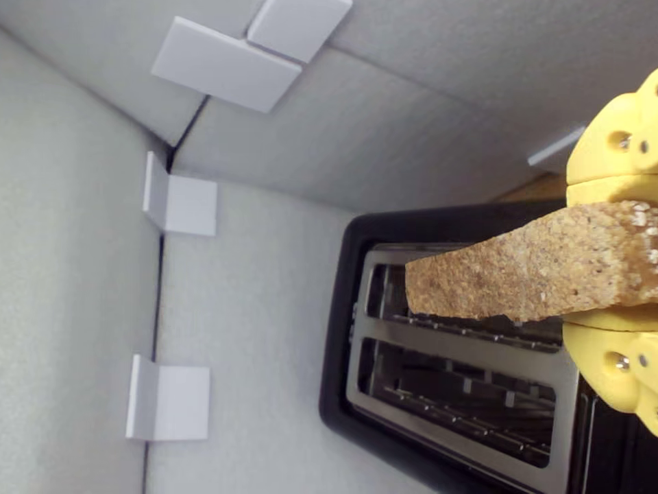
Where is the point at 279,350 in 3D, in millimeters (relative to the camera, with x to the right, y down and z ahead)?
(-62, 133, 643)

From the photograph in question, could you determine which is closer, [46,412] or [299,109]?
[46,412]

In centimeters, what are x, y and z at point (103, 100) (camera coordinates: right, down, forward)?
(-24.1, -15.7, 53.7)

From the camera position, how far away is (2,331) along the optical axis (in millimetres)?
365

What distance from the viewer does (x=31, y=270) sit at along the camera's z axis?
40.1cm

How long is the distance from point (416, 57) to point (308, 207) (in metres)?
0.321

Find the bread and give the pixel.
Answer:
[546,267]

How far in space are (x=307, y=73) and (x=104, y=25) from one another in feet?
0.604

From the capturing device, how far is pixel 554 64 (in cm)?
47.9

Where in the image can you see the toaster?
(340, 343)

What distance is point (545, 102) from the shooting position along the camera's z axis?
531 mm

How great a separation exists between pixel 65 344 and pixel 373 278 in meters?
0.294

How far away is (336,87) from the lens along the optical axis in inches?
20.12

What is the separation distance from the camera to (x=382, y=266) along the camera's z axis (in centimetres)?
52.7

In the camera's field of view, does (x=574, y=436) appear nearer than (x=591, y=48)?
Yes

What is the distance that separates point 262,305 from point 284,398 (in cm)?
12.0

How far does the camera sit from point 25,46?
1.498ft

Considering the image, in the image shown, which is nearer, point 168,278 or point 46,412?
point 46,412

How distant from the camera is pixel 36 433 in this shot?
370mm
